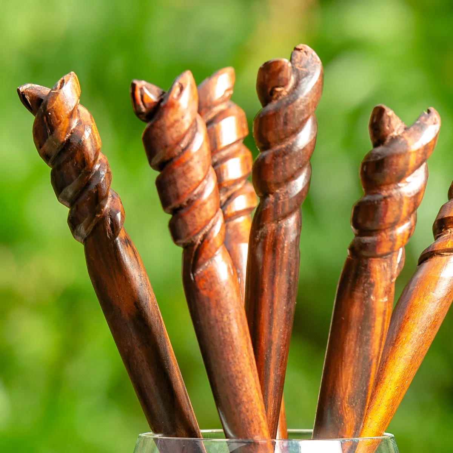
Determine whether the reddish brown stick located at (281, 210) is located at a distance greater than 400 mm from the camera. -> No.
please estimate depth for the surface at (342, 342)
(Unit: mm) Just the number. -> 229
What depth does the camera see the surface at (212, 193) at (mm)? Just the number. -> 204
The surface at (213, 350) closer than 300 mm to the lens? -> Yes.
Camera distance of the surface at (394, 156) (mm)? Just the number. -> 215
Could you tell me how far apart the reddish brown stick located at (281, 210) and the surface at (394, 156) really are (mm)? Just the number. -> 29
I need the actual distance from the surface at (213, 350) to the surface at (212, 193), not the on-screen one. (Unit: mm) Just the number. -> 36
